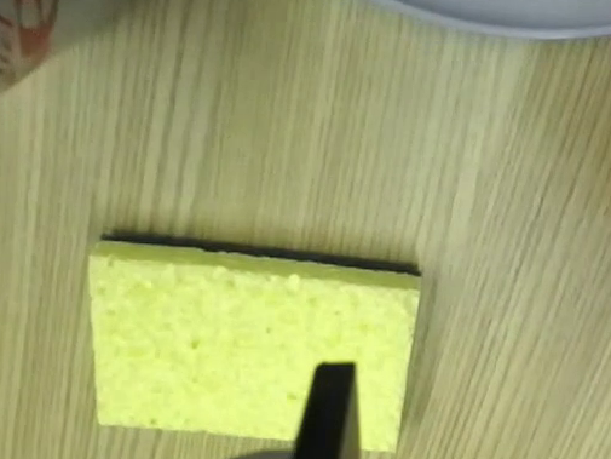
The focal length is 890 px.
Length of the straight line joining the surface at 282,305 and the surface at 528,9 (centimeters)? Around 12.4 centimeters.
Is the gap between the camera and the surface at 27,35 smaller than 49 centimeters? Yes
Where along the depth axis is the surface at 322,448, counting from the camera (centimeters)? Close to 12.6 centimeters.
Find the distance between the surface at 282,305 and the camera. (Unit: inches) Roughly 12.0 inches from the viewpoint.
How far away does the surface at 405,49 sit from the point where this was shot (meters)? Around 0.279 meters.
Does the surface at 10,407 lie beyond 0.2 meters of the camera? Yes
